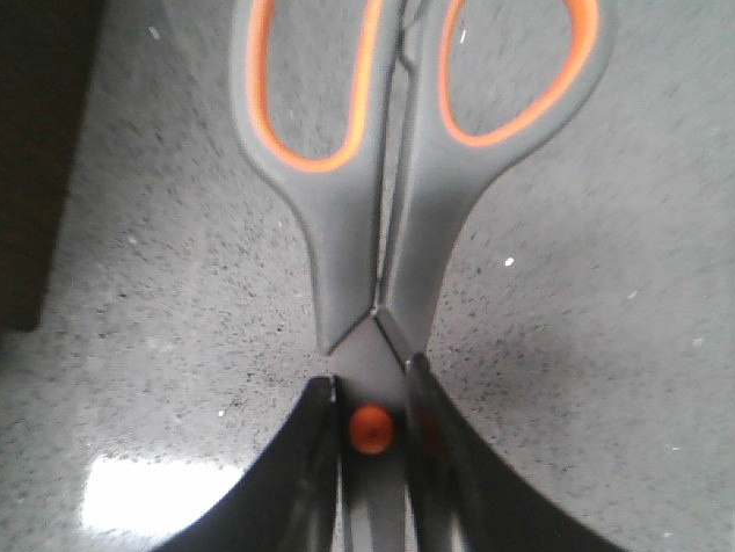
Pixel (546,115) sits 10.2cm from the camera.
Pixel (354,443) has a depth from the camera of 11.0cm.
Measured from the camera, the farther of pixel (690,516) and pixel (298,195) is pixel (690,516).
